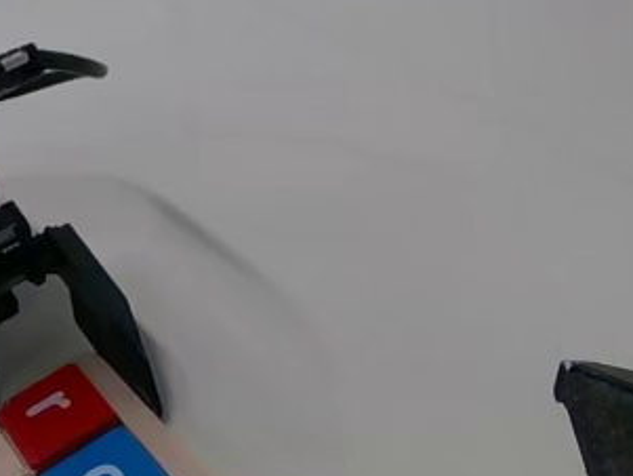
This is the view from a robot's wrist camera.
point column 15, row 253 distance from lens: 10.7 inches
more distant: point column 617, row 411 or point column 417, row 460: Point column 417, row 460
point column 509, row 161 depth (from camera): 14.2 inches
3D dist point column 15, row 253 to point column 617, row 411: 8.8 inches
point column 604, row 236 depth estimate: 12.6 inches
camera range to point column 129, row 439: 9.6 inches
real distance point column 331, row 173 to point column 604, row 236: 4.3 inches
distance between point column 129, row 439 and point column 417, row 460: 3.4 inches
